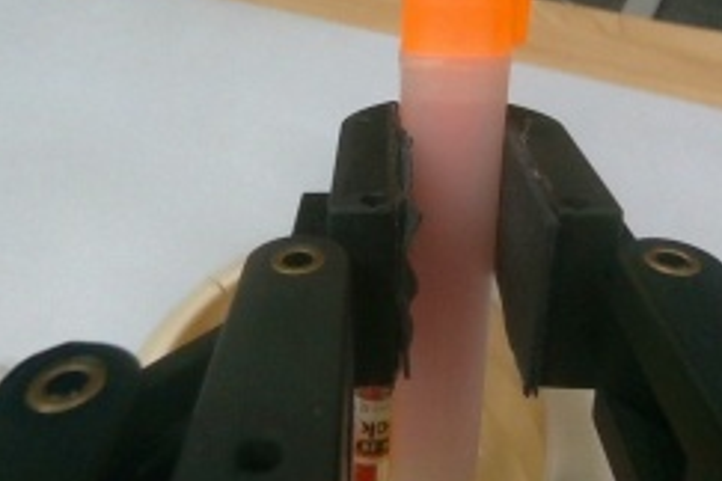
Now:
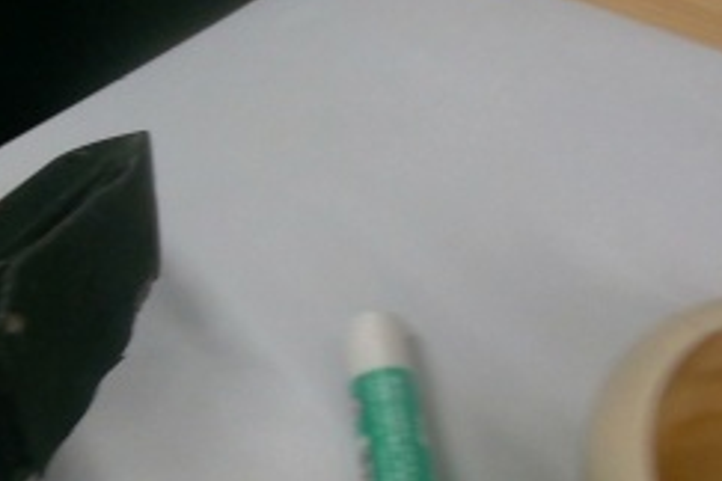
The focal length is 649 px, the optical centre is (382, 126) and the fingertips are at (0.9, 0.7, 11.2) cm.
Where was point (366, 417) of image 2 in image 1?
out of view
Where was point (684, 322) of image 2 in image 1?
[209, 285]
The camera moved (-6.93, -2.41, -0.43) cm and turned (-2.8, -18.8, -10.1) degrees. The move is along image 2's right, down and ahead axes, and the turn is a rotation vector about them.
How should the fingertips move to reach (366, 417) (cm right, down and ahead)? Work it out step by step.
In image 1: out of view, so can't triangulate
Depth ≈ 23.3 cm
Right of the camera = (x − centre x) × depth ÷ focal length = (366 − 382) × 23.3 ÷ 649 = -0.6 cm
Down from the camera = (y − centre y) × depth ÷ focal length = (417 − 126) × 23.3 ÷ 649 = 10.4 cm
From the fingertips = (right, down, depth) − fingertips = (-0.6, 10.4, 23.3) − (0.9, 0.7, 11.2) = (-1.5, 9.7, 12.1) cm
Is that point where the fingertips would close? no
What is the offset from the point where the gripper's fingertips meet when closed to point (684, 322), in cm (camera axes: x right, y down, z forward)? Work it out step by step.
In image 1: (209, 285)
Lens distortion: small
Without the rotation = (209, 285) rotated by (2.8, 18.8, 10.1) degrees = (404, 234)
Shift in x = 404 − 684 = -280 px
Pixels from centre = 404 − 382 = 22 px
Depth = (focal length × move right − pixels from centre × move ahead) ÷ shift = (649 × (-6.93) − 22 × (-0.43)) ÷ (-280) = (-4497.57 − (-9.46)) ÷ (-280) = -4488.11 ÷ (-280) = 16.0 cm
Right of the camera = (x − centre x) × depth ÷ focal length = (684 − 382) × 16.0 ÷ 649 = 7.4 cm
Down from the camera = (y − centre y) × depth ÷ focal length = (322 − 126) × 16.0 ÷ 649 = 4.8 cm
From the fingertips = (right, down, depth) − fingertips = (7.4, 4.8, 16.0) − (0.9, 0.7, 11.2) = (6.5, 4.1, 4.8) cm
Is that point where the fingertips would close? no
